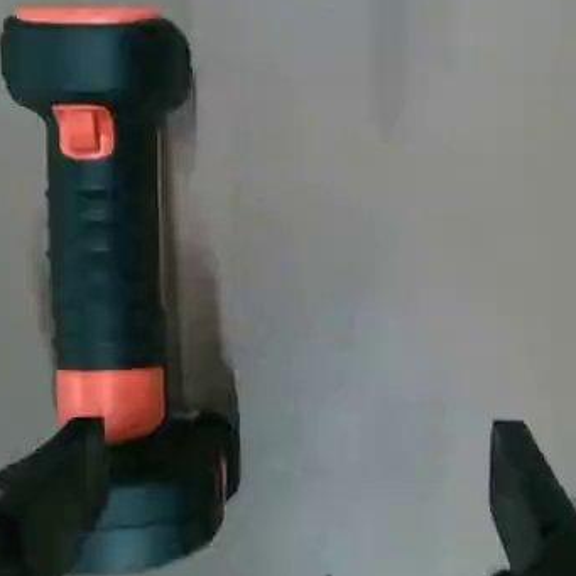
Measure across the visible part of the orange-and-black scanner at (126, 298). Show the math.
Actual span: about 15.4 cm
Edge pixels: (88, 9), (162, 562)
Span in the image = sqrt((162 - 88)^2 + (562 - 9)^2) = 558 px
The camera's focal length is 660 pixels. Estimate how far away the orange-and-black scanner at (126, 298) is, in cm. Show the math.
Depth = focal length * actual span / span in the image = 660 * 15.4 / 558 = 18.2 cm
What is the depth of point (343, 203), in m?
0.251
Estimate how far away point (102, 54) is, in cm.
16.8
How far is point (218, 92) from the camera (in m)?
0.238
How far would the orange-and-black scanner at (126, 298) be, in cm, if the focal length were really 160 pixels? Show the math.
Depth = focal length * actual span / span in the image = 160 * 15.4 / 558 = 4.4 cm
